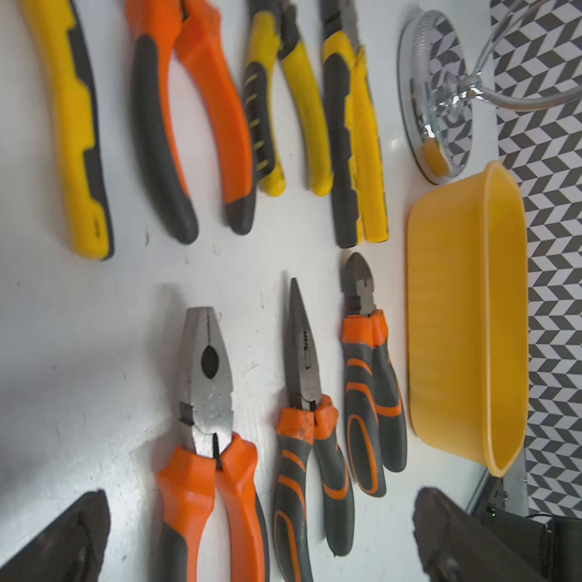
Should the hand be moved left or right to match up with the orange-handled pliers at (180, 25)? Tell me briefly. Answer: Left, that's it.
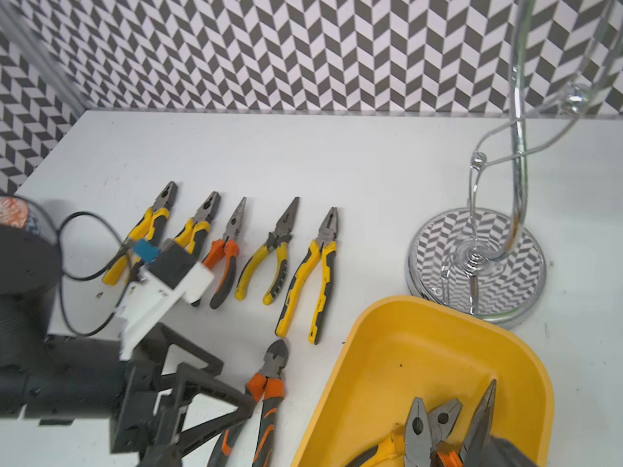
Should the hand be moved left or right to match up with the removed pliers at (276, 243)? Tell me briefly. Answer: Left, that's it.
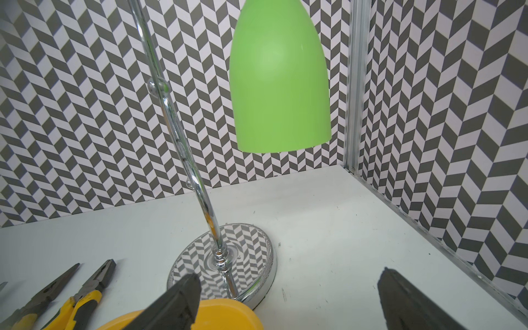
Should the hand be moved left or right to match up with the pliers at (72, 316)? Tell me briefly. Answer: Left, that's it.
